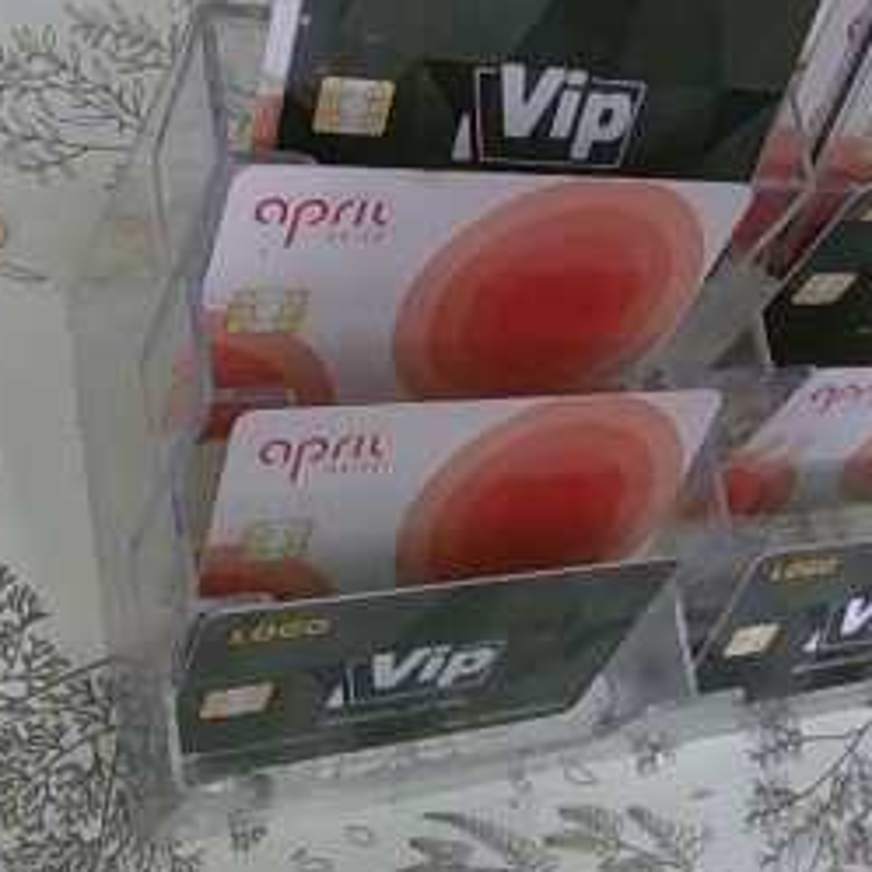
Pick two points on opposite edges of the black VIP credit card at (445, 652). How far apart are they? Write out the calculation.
Actual size ≈ 8.4 cm
Opposite edges: (177, 703), (641, 615)
Size in the image = √((641 − 177)² + (703 − 615)²) = 472 px
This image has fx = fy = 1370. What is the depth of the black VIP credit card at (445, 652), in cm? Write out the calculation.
Depth = focal length × actual size / size in the image = 1370 × 8.4 / 472 = 24.4 cm
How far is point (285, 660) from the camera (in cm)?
21.5
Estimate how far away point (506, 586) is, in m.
0.22
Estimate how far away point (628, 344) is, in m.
0.23
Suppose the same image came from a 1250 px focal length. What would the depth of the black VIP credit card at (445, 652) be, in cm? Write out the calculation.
Depth = focal length × actual size / size in the image = 1250 × 8.4 / 472 = 22.2 cm
